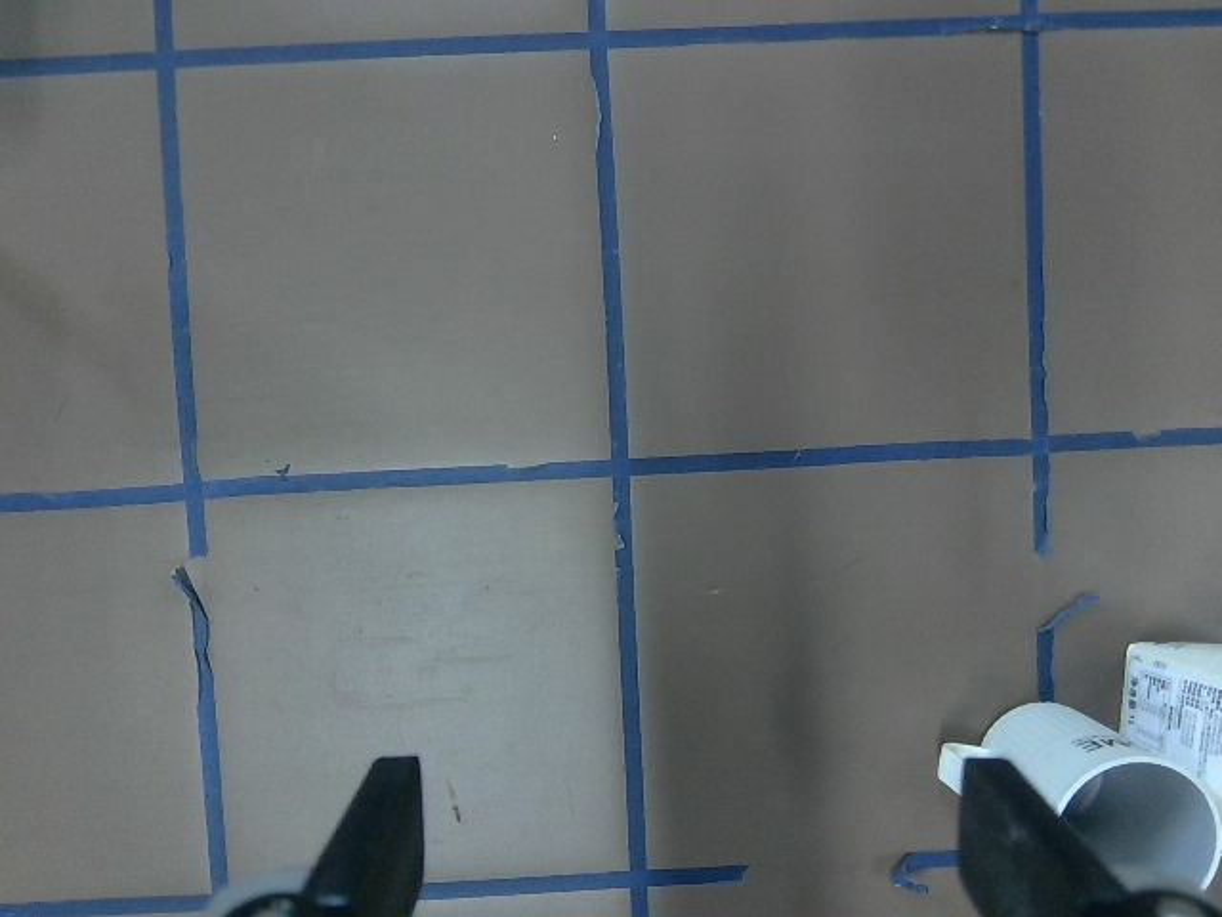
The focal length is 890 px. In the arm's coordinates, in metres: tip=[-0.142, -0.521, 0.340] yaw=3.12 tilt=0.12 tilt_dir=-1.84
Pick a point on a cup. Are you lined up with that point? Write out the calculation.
Cup: pixel (1138, 810)
Going straight down, the gripper lands at: (626, 567)
Offset right in the picture ≈ 0.269 m
Offset up in the picture ≈ -0.132 m
Picture right, in the arm's axes = (cos(yaw), sin(yaw)) = (cos(3.12), sin(3.12)) = (-1.000, 0.022)
Picture up, in the arm's axes = (-sin(yaw), cos(yaw)) = (-0.022, -1.000)
Move = offset right * picture right + offset up * picture up = 0.269 * (-1.000, 0.022) + (-0.132) * (-0.022, -1.000) = (-0.266, 0.138) m
New position = tip + move = (-0.142, -0.521) + (-0.266, 0.138) = (-0.408, -0.383) m
Length of the move = sqrt((-0.266)^2 + 0.138^2) = 0.300 m
Lined up (within 0.02 m)? 0.300 >= 0.02, so no
